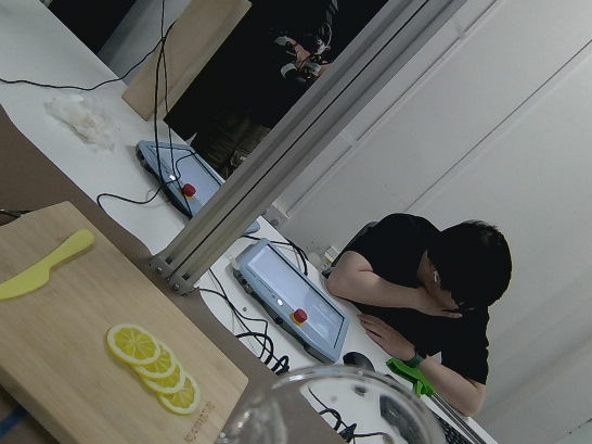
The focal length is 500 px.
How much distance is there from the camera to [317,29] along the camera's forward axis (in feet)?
3.884

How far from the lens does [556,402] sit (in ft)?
7.105

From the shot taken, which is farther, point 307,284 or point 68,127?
point 307,284

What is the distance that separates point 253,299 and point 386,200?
1645 mm

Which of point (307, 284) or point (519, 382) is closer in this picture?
point (307, 284)

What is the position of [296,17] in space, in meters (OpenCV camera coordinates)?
(0.001, -0.471, 1.162)

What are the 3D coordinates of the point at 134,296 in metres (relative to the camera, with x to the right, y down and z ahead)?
(-0.193, 0.090, 0.597)

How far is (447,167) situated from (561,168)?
1.684ft

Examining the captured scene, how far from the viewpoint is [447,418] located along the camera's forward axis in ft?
4.223

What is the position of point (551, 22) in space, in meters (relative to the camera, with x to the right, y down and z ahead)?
(1.115, -0.872, 2.212)

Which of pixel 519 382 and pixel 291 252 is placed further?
pixel 519 382

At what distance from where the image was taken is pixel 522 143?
237.1 cm

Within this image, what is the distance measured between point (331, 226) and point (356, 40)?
2.102 meters

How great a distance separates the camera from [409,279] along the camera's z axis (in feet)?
4.526

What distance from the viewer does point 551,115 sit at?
7.603ft

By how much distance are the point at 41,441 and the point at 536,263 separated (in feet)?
8.289

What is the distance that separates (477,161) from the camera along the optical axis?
95.55 inches

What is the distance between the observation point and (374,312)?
55.55 inches

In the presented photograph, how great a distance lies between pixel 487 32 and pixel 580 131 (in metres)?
0.626

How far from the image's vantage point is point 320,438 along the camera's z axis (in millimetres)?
694

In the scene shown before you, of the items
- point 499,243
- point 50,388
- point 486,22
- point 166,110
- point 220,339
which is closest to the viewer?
point 50,388

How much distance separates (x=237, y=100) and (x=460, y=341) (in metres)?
0.990

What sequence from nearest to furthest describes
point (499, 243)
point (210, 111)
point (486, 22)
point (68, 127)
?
point (68, 127) < point (499, 243) < point (210, 111) < point (486, 22)
